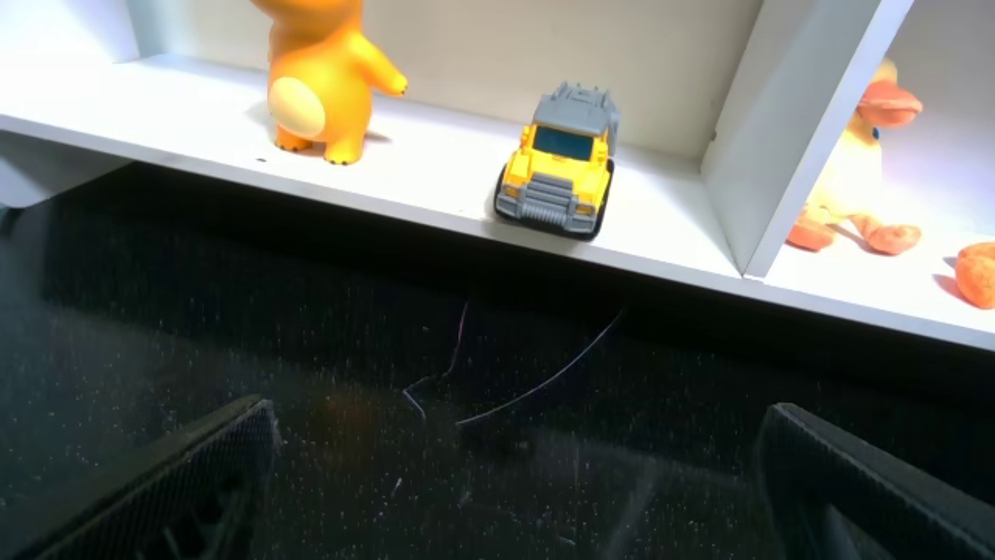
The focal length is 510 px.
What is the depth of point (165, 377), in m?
0.294
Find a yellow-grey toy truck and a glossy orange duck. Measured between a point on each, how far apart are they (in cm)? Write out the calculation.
Yellow-grey toy truck: at (560, 159), depth ≈ 26.9 cm
Glossy orange duck: at (319, 77), depth ≈ 30.3 cm
Offset across the image ≈ 15.2 cm
Depth offset = 30.3 − 26.9 = 3.4 cm
Distance = √(offset across the image² + depth offset²) = √(15.2² + 3.4²) = 15.6 cm
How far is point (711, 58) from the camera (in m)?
0.394
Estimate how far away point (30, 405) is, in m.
0.266
